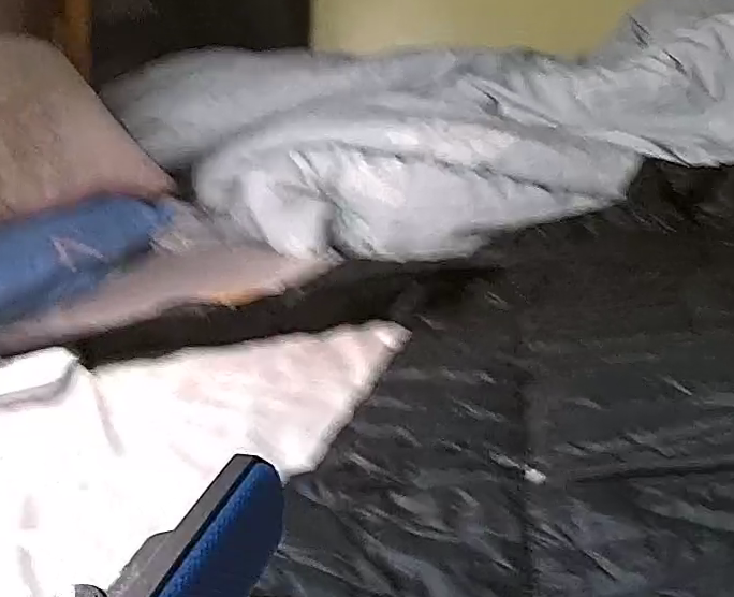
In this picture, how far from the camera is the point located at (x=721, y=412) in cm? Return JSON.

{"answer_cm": 28.0}

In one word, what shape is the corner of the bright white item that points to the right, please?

Pointed

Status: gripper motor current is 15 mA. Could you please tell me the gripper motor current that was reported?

15 mA

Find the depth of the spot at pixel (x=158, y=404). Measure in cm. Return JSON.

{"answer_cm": 44.1}

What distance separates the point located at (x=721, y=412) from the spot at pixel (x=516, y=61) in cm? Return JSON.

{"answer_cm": 78.2}

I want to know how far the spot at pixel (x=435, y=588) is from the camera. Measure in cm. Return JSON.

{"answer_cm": 19.7}

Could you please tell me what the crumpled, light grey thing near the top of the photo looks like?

A rumpled blanket or duvet

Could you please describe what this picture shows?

A blurry view of a dark, wrinkled surface with a crumpled grey cover, pale pillow-like items and a blue item lying on it, and a blue and grey gripper finger at the bottom edge.

